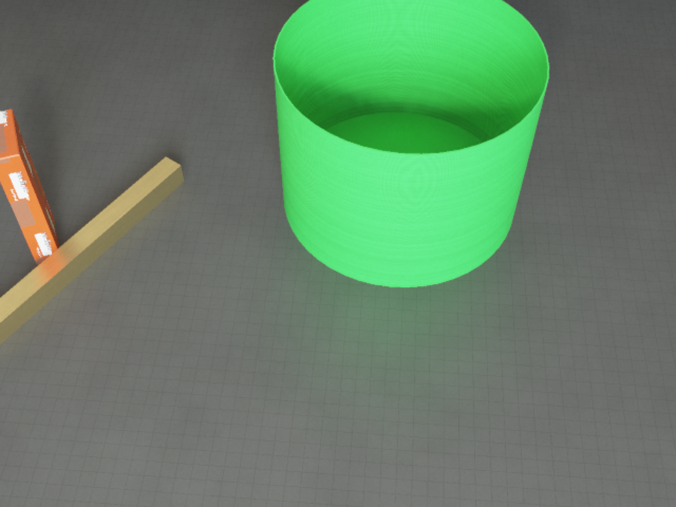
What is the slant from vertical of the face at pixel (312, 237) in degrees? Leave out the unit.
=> 0
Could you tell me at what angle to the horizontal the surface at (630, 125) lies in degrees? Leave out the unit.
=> 0
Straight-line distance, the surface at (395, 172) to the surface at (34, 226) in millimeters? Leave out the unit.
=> 287
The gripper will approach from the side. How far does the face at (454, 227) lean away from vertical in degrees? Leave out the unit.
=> 0
